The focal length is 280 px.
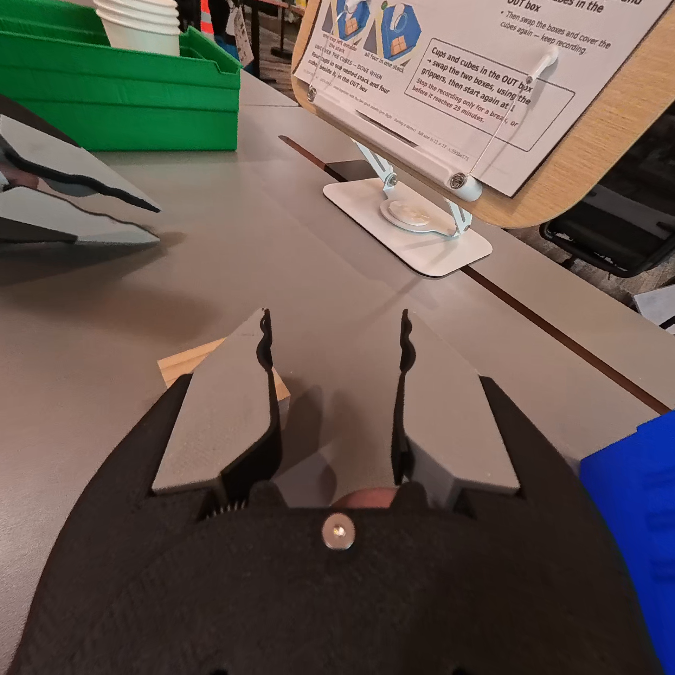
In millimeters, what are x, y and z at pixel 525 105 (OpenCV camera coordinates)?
(138, -170, 208)

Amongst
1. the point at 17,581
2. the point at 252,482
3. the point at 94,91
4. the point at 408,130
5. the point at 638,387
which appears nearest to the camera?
the point at 252,482

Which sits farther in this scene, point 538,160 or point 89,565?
point 538,160

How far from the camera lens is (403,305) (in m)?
0.293

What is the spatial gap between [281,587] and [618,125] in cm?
29.6

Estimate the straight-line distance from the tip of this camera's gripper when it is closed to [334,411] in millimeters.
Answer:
85

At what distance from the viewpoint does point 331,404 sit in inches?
8.15

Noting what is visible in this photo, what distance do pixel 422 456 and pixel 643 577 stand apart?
16.9 centimetres

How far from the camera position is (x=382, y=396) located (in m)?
0.220

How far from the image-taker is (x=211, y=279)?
261 mm

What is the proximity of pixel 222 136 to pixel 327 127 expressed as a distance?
0.288 meters

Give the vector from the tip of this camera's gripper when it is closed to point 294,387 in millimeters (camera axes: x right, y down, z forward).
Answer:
(-31, 51, 57)

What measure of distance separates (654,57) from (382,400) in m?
0.272

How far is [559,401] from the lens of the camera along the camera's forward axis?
254 millimetres

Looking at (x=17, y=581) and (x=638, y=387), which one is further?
(x=638, y=387)

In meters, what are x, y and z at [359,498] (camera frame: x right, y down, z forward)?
(0.013, 0.096, 0.169)

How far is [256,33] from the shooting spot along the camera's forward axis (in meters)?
3.343

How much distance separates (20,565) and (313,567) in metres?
0.173

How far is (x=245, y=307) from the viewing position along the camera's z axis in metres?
0.248

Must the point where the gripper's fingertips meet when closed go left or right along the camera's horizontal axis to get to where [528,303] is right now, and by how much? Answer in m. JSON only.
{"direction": "right", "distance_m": 0.232}

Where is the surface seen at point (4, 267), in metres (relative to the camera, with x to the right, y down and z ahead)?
(-0.262, -0.055, 0.222)

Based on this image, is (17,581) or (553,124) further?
(553,124)

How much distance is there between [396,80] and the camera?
0.847ft

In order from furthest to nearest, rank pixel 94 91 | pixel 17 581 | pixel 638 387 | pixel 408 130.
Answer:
pixel 94 91
pixel 638 387
pixel 408 130
pixel 17 581

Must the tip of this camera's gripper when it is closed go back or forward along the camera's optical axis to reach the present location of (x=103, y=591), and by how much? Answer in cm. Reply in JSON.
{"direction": "back", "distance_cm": 10.7}

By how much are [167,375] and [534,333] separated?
344mm

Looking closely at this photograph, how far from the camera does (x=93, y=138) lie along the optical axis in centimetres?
34.2
